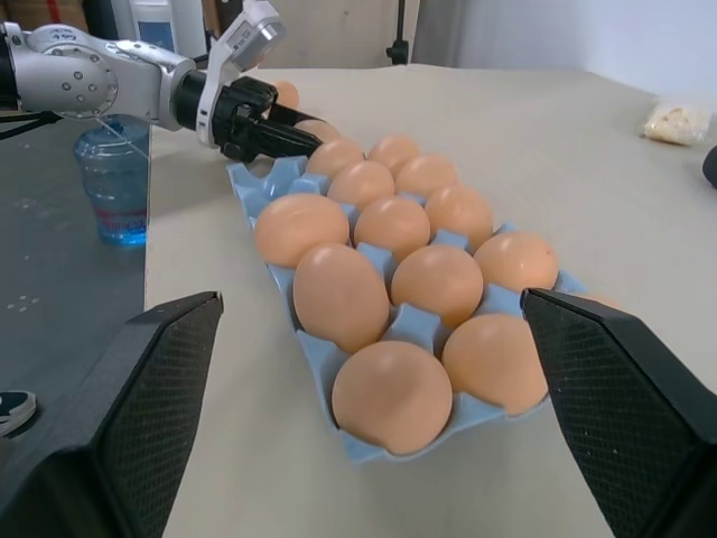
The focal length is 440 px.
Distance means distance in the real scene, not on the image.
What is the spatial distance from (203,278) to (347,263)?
111 millimetres

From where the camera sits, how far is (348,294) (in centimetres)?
18.5

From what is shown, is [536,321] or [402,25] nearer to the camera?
[536,321]

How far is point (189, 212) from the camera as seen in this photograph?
1.051 ft

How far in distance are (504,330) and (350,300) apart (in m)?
0.063

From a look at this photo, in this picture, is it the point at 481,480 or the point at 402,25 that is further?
the point at 402,25

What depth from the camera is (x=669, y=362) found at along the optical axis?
0.066 m

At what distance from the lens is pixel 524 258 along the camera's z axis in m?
0.216

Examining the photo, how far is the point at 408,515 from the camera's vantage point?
0.159m

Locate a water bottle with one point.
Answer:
(118,179)

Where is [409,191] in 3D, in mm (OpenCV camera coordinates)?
(37, -49, 285)

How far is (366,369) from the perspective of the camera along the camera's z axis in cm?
15.9

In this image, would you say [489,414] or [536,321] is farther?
[489,414]

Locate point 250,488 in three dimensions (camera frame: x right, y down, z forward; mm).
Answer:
(-38, 83, 164)

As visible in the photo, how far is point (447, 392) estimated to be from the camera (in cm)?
15.8

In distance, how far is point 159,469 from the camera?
69 millimetres

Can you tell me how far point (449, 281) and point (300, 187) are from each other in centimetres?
13.1
